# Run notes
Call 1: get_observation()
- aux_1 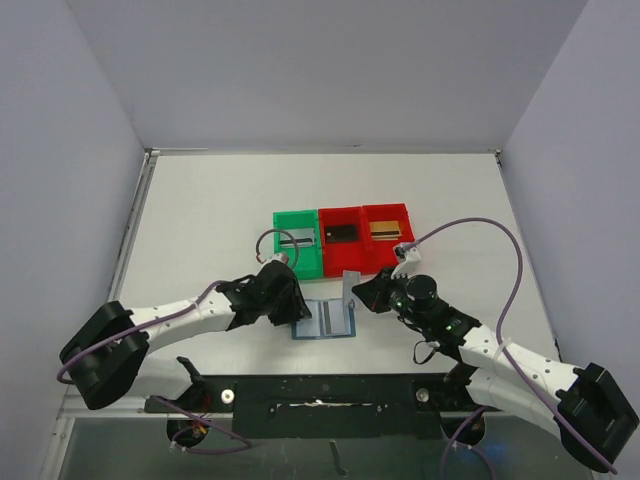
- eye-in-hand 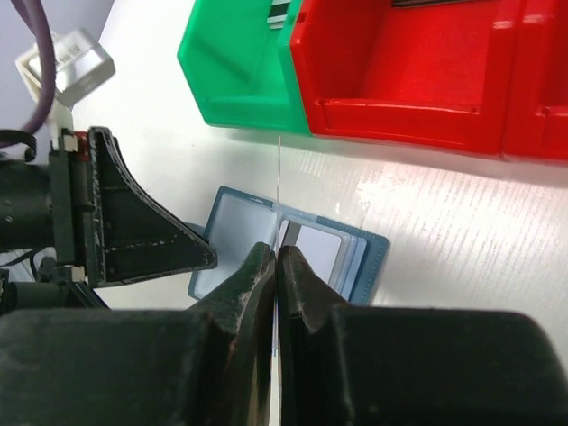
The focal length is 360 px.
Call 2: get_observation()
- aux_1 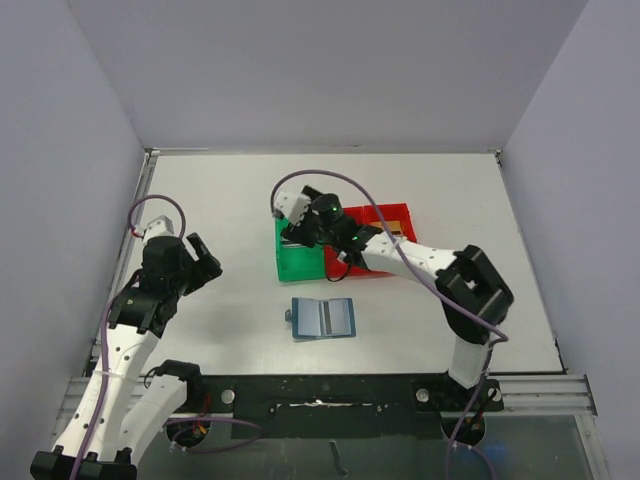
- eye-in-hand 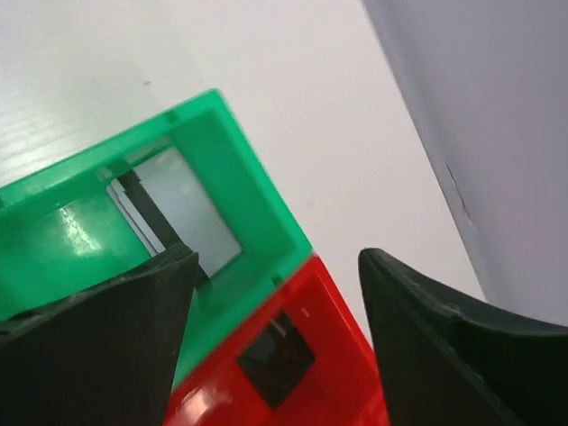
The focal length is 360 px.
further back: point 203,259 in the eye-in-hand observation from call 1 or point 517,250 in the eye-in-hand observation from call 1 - Point 203,259 in the eye-in-hand observation from call 1
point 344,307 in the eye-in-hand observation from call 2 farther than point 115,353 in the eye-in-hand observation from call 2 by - 15.9 centimeters
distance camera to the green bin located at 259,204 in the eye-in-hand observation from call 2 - 22.9 centimeters
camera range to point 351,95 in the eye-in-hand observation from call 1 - 26.0 centimeters
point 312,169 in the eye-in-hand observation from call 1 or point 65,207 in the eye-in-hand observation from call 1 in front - Point 65,207 in the eye-in-hand observation from call 1
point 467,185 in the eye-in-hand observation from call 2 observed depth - 47.4 centimeters
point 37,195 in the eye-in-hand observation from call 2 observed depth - 15.2 centimeters
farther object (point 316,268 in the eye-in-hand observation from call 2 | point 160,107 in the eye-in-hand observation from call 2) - Point 160,107 in the eye-in-hand observation from call 2
